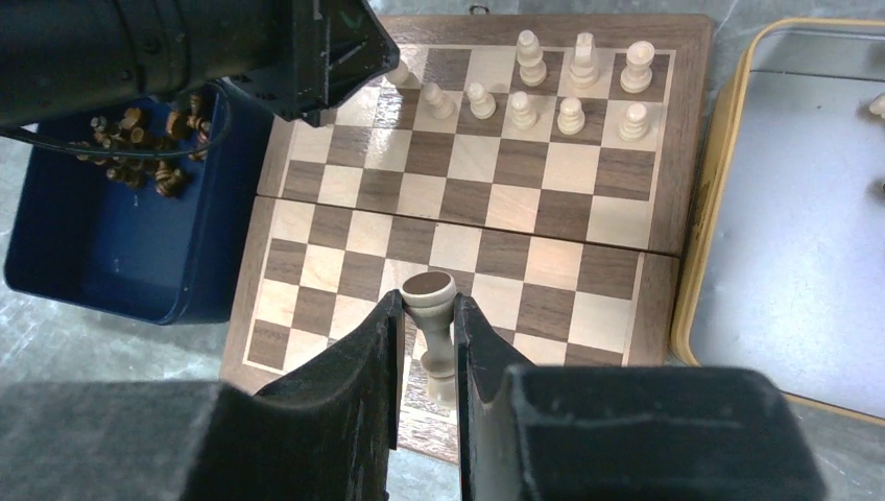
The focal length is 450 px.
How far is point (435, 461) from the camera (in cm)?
30.0
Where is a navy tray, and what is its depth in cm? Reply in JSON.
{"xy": [121, 251], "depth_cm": 40.2}
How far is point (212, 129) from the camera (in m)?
0.314
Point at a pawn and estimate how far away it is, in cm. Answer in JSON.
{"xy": [483, 104], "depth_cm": 28.3}
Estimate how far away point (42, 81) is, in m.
0.133
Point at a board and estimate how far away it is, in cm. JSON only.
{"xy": [535, 211], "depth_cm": 27.6}
